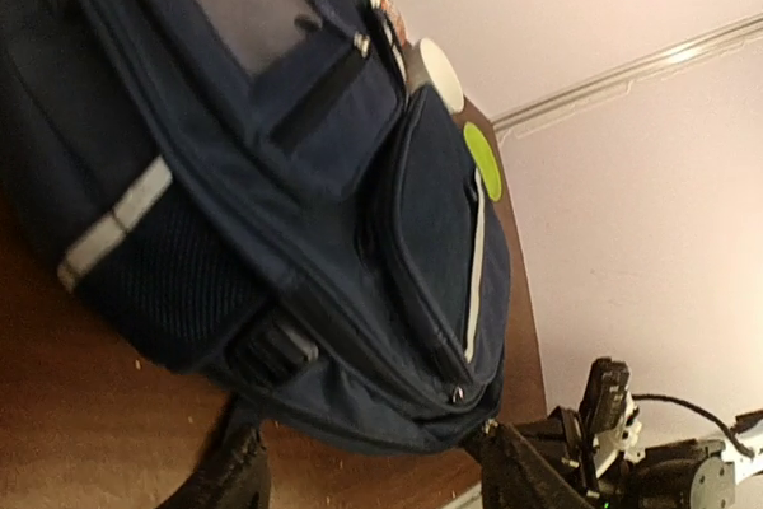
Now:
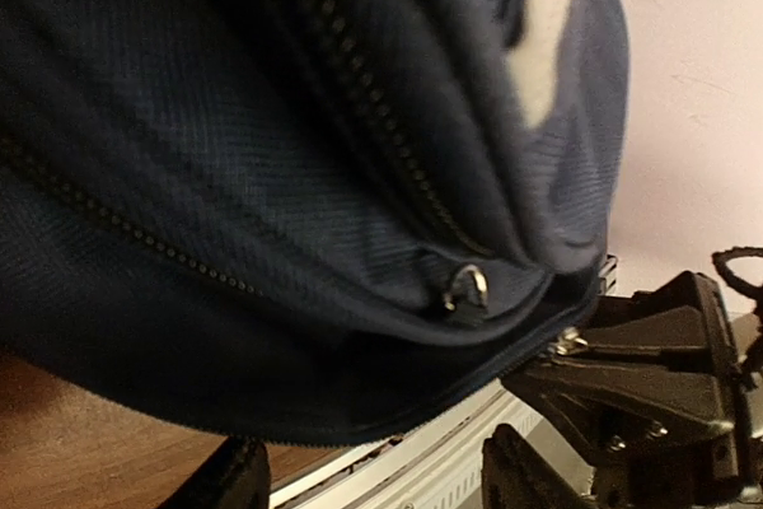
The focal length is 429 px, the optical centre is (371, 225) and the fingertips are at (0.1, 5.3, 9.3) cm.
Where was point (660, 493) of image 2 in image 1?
out of view
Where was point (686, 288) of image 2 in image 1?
[556, 412]
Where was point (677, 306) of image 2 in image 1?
[551, 418]
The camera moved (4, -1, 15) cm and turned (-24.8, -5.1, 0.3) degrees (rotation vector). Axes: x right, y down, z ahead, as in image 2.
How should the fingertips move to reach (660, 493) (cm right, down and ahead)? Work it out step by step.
Same point in image 1: out of view, so can't triangulate
Estimated depth ≈ 12.5 cm
Right of the camera ≈ 11.9 cm
Down from the camera ≈ 11.0 cm
From the fingertips = (right, down, depth) − fingertips = (11.9, 11.0, 12.5) − (0.1, 5.3, 9.3) = (11.8, 5.7, 3.2) cm
Would closing now pinch that exact spot? no
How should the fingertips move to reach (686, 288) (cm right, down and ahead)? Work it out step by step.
Same point in image 1: (556, 412)
Lens distortion: too large to triangulate
Estimated depth ≈ 14.8 cm
Right of the camera ≈ 13.4 cm
Down from the camera ≈ 2.7 cm
From the fingertips = (right, down, depth) − fingertips = (13.4, 2.7, 14.8) − (0.1, 5.3, 9.3) = (13.3, -2.6, 5.5) cm
Would closing now pinch that exact spot? no
